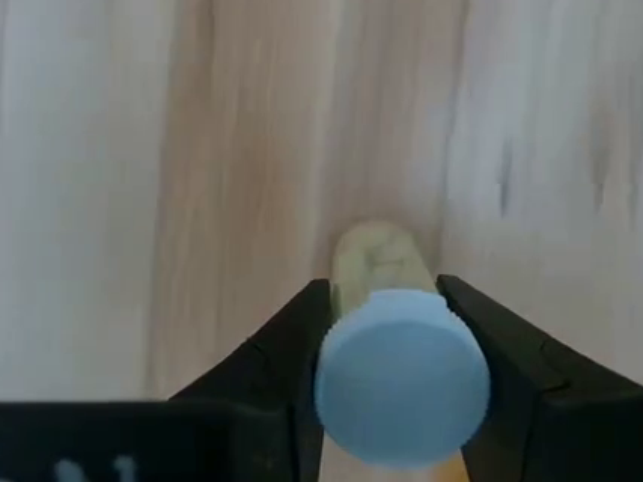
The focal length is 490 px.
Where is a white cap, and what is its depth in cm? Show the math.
Position in the image: (404, 369)
Edge pixels: (345, 314), (454, 451)
Size in the image = √((454 − 345)² + (451 − 314)²) = 175 px
True size ≈ 2.9 cm
Depth = focal length × true size / size in the image = 490 × 2.9 / 175 = 8.1 cm
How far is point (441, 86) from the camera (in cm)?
13.4
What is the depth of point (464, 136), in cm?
13.6
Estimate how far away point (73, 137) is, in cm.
13.1
